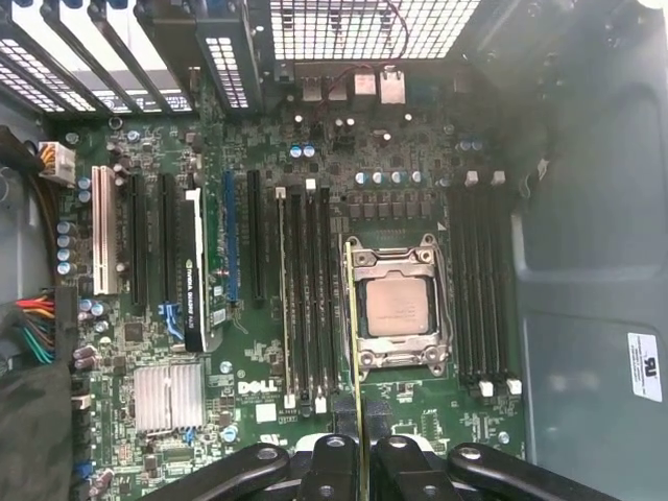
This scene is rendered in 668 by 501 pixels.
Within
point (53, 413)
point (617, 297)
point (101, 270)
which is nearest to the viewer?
point (617, 297)

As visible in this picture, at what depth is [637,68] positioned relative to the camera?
0.182m

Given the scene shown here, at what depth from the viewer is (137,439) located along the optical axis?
278mm

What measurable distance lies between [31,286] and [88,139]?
0.352ft

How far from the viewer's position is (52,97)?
0.255 metres

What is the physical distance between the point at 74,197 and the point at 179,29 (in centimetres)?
15.3

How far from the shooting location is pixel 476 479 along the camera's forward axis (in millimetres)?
101

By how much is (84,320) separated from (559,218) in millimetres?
316

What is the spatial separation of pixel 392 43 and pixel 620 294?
19.1cm

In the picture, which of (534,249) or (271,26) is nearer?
(271,26)

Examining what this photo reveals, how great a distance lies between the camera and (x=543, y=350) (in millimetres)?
277

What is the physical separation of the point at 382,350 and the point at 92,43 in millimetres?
247

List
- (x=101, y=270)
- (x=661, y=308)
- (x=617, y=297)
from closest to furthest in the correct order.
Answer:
1. (x=661, y=308)
2. (x=617, y=297)
3. (x=101, y=270)

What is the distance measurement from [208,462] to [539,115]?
0.319 m

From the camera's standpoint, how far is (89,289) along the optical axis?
0.906ft

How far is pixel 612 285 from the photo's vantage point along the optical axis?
214 millimetres

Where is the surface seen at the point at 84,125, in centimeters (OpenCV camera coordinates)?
(-17.5, -9.2, 28.9)

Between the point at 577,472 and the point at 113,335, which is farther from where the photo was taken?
the point at 113,335

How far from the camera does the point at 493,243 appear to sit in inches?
12.01

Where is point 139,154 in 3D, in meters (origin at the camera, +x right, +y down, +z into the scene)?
(-0.137, -0.072, 0.291)

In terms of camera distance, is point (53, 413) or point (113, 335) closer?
point (53, 413)

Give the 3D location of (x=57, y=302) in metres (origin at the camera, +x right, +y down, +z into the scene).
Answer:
(-0.174, 0.029, 0.259)

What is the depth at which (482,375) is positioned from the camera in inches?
11.58
